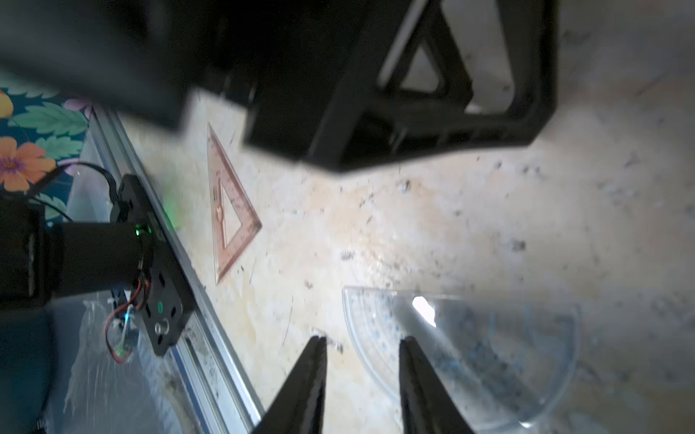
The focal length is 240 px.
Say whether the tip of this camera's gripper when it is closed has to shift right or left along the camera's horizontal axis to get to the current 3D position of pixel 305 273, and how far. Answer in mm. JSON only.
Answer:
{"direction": "left", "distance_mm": 34}

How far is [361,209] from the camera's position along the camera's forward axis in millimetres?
138

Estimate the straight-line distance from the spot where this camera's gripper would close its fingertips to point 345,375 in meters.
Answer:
0.06

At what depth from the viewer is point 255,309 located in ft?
0.59

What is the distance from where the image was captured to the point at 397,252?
12.6cm

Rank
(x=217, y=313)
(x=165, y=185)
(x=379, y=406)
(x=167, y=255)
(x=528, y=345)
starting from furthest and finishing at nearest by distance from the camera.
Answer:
(x=165, y=185), (x=167, y=255), (x=217, y=313), (x=379, y=406), (x=528, y=345)

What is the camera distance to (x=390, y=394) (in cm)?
12.5

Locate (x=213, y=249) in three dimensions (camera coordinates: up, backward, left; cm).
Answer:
(-3.1, -21.1, 12.6)

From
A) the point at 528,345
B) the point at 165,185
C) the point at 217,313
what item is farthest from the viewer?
the point at 165,185

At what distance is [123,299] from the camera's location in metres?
0.30

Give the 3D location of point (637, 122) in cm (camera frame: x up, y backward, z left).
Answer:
(2.9, -8.4, -9.8)

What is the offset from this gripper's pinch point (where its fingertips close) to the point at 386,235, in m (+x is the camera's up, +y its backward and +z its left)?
(0.039, -0.034, -0.015)

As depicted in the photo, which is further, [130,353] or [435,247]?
[130,353]

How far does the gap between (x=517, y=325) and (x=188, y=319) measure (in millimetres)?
259

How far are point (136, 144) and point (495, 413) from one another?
42.9cm

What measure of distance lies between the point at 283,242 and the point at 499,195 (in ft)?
0.43

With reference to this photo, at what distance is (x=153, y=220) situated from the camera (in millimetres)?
263

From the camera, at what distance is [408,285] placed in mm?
123

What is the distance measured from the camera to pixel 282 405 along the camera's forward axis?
2.47 inches

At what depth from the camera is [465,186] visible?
0.11 metres

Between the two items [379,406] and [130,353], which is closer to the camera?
[379,406]

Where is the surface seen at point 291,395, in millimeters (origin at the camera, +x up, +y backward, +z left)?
(-47, -66, 18)

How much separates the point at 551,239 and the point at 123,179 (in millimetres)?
410

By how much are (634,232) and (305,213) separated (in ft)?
0.49

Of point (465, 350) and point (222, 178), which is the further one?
point (222, 178)

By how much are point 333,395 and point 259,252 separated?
101 millimetres

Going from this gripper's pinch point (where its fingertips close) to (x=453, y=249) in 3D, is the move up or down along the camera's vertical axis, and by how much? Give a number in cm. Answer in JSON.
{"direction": "up", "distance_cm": 3.5}
